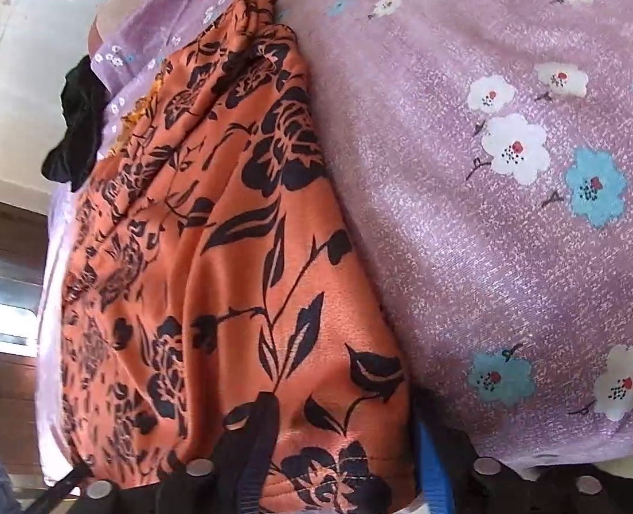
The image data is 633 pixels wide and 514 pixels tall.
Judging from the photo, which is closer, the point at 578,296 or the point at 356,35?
the point at 578,296

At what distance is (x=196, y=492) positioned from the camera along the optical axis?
0.205ft

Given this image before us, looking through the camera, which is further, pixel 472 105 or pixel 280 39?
pixel 280 39

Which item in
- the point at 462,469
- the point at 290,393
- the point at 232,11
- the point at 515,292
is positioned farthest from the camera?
the point at 232,11

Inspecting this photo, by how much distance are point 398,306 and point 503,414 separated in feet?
0.168

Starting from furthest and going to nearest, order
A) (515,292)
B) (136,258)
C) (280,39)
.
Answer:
1. (136,258)
2. (280,39)
3. (515,292)

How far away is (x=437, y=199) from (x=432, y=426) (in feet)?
0.244

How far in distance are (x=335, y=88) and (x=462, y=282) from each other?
12.6cm

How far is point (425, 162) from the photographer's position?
0.124 metres

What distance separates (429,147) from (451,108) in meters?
0.019

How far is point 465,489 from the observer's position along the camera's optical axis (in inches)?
2.45

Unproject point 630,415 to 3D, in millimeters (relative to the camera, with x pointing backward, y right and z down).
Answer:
(-71, 102, 47)

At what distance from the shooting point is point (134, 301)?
229 millimetres

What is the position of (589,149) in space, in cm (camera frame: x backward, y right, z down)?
(-8.2, 8.3, -3.7)

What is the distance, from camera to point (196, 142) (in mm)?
262

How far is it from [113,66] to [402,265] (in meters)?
0.780

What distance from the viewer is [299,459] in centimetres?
12.1

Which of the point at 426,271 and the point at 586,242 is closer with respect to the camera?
the point at 586,242

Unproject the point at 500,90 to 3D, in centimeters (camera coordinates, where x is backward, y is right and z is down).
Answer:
(-10.6, 6.5, -6.3)

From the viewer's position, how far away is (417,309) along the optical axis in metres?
0.113

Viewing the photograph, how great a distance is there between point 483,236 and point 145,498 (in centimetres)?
12.2

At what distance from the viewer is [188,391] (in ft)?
0.488

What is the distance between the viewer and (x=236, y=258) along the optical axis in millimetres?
159
